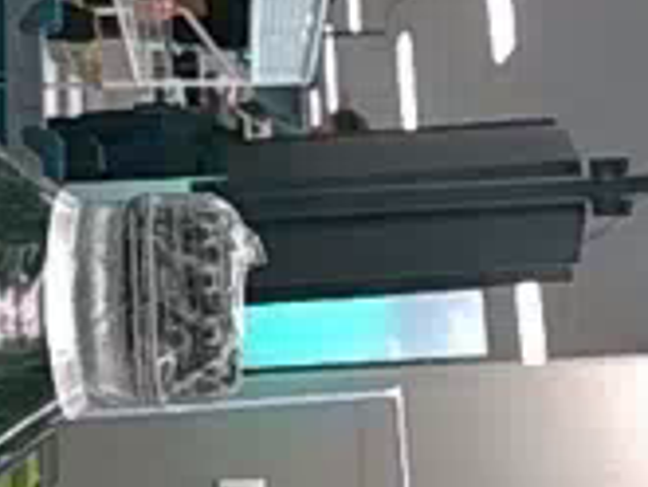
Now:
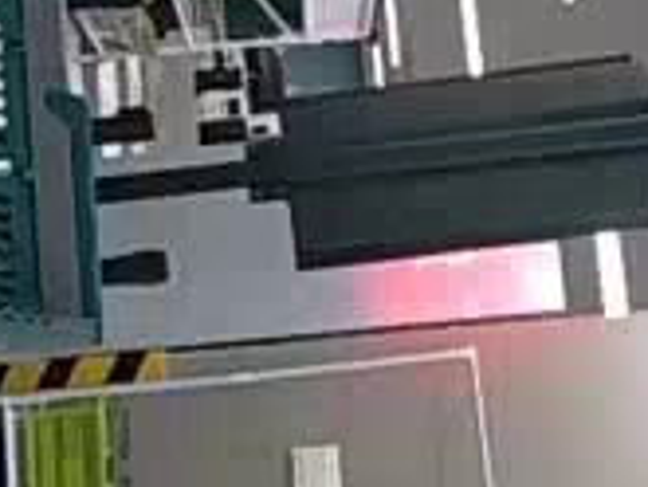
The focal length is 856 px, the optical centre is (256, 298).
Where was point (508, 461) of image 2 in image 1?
out of view
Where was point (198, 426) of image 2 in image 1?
[127, 455]
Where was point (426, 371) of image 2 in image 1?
[353, 409]
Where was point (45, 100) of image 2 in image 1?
[22, 132]
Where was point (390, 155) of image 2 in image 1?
[329, 200]
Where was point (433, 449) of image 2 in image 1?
[356, 486]
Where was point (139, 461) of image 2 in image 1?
out of view
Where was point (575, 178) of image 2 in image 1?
[499, 231]
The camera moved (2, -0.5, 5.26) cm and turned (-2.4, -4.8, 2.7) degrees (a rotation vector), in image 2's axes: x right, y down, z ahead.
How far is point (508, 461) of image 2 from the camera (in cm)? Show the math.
Match in image 1: out of view, so can't triangulate
Depth by eye ≈ 218.5 cm
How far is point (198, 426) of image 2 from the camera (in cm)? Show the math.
Match in image 1: (127, 455)
Lens distortion: small
Without the rotation = (127, 455) rotated by (2.4, 4.8, -2.7) degrees = (207, 421)
Parallax in x = 207 - 198 = 9 px, too small to triangulate
Depth by eye ≈ 228.4 cm
